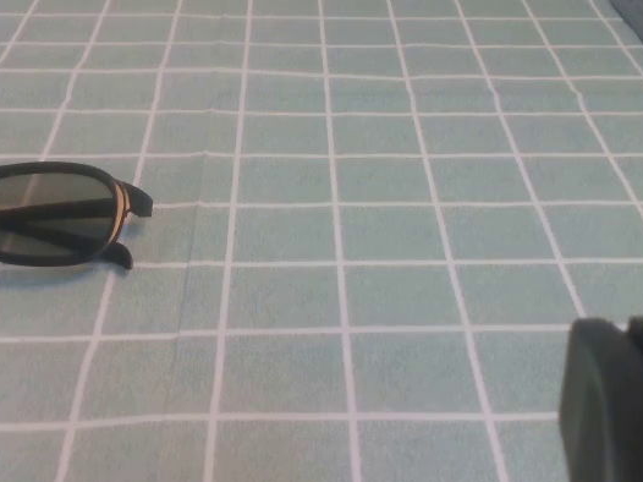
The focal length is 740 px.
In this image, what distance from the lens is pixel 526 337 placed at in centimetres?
30.7

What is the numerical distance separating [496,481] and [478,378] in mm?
44

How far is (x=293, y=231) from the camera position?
1.169 feet

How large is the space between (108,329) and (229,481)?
3.54 inches

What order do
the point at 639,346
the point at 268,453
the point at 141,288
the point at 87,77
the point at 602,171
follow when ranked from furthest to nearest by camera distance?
the point at 87,77
the point at 602,171
the point at 141,288
the point at 268,453
the point at 639,346

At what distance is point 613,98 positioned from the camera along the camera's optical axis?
0.450 metres

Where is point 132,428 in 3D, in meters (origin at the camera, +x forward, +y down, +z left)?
(0.274, 0.068, 0.069)

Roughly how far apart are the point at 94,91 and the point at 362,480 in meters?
0.303

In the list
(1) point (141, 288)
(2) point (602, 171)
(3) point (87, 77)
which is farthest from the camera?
(3) point (87, 77)

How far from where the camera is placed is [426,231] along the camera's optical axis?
1.169 ft

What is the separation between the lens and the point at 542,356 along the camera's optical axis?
0.981 ft

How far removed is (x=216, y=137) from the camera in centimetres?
41.7

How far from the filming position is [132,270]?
1.104 feet

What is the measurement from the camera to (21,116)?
0.433m

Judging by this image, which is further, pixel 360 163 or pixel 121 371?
pixel 360 163

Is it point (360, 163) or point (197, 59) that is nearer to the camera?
point (360, 163)

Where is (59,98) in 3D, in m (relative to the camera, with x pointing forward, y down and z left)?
(0.448, -0.084, 0.155)

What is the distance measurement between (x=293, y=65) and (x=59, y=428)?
28.5 cm

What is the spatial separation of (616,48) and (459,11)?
0.114m

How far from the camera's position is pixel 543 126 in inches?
16.82

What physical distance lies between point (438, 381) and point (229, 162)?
17.5 cm

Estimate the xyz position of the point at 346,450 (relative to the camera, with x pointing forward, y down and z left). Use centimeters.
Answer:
(26.6, 7.5, -0.9)
